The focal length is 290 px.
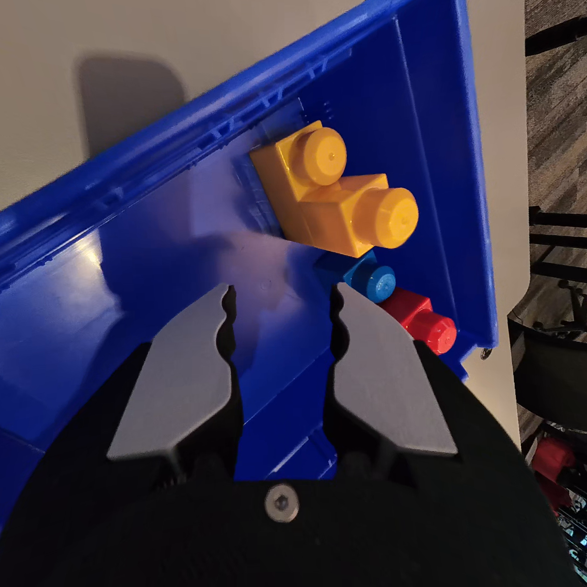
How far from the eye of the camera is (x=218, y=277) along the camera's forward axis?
7.75 inches

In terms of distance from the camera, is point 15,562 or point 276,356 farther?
point 276,356

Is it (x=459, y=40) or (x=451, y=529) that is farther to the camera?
(x=459, y=40)

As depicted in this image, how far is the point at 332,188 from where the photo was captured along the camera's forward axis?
0.16m

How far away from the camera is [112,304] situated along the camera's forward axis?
169 mm

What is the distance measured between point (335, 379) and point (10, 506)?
0.18 m

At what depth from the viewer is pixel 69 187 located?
0.222 ft

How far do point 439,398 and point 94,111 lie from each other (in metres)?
0.19

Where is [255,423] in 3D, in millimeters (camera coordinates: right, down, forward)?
(-33, 110, 239)

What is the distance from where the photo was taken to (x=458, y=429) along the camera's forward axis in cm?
6.7

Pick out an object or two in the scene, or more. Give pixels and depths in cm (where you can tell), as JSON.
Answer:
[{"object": "small red block", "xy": [422, 316], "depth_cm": 19.0}, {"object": "small blue block", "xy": [370, 279], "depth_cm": 19.2}, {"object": "yellow two-stud block", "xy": [329, 197], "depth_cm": 14.8}, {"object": "blue bin", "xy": [166, 190]}]

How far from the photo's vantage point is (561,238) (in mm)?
1408

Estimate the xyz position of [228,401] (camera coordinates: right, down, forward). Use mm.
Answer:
(-17, 28, 72)

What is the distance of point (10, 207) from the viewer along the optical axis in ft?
0.21

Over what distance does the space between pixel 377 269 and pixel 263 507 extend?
0.545ft

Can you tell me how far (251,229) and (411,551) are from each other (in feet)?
0.60

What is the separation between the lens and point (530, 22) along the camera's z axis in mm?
1344

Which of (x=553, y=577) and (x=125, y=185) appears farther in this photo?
(x=125, y=185)
